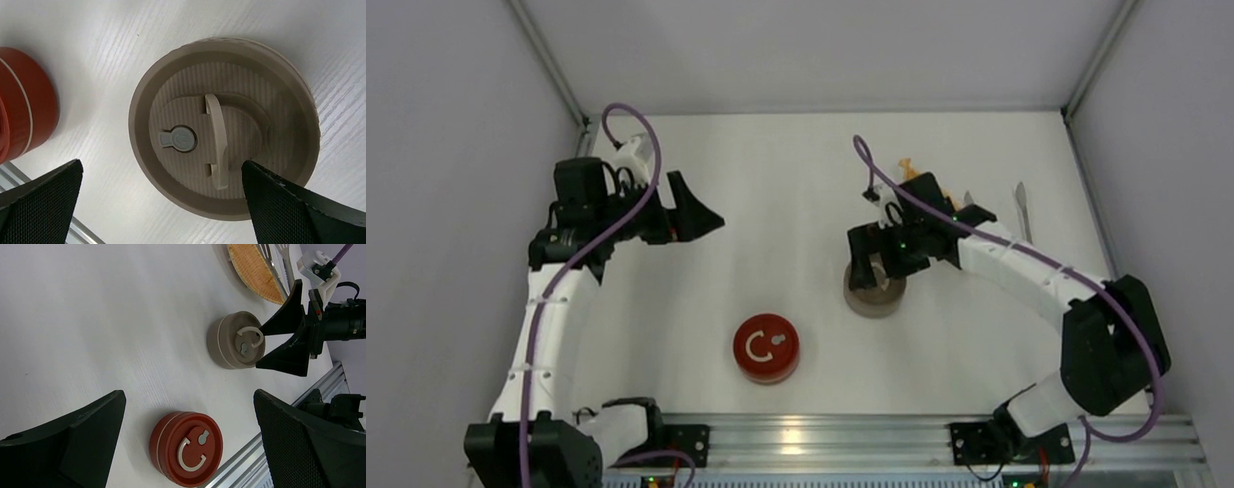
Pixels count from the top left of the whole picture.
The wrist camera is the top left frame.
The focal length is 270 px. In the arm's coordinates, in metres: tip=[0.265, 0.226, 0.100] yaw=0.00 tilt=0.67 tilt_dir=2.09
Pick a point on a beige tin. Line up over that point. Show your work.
Beige tin: at (224, 126)
Where the gripper would land: (175, 148)
Gap right in the image: about 0.032 m
Gap up in the image: about 0.023 m
Image right, in the arm's axes = (cos(yaw), sin(yaw)) = (cos(0.00), sin(0.00)) = (1.000, 0.000)
Image up, in the arm's axes = (-sin(yaw), cos(yaw)) = (0.000, 1.000)
Move = gap right * image right + gap up * image up = 0.032 * (1.000, 0.000) + 0.023 * (0.000, 1.000) = (0.032, 0.023) m
New position = tip + move = (0.265, 0.226) + (0.032, 0.023) = (0.297, 0.249) m
Distance to move = sqrt(0.032^2 + 0.023^2) = 0.039 m
Lined up before the move (within 0.02 m)? 0.039 >= 0.02, so no
